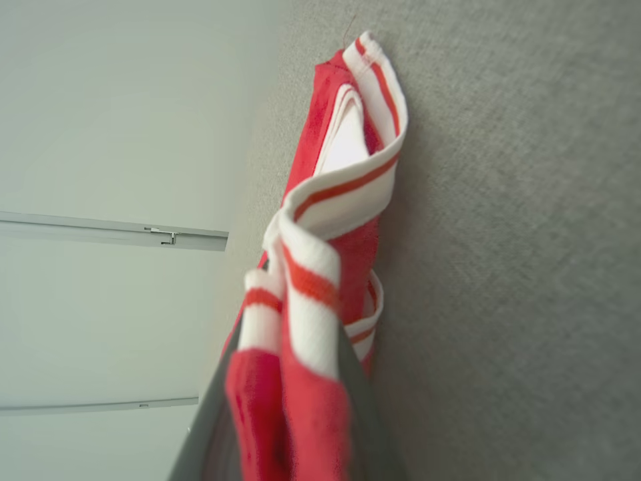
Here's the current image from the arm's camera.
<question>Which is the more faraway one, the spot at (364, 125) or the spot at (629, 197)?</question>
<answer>The spot at (364, 125)</answer>
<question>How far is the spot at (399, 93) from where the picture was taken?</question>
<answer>11.1 centimetres</answer>
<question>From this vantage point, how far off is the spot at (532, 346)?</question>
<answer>8.5 centimetres</answer>
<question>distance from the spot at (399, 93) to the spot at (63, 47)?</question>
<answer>61.2 centimetres</answer>
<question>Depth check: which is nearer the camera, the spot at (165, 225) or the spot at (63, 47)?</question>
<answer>The spot at (63, 47)</answer>
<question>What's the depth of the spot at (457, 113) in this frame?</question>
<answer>9.7 centimetres</answer>
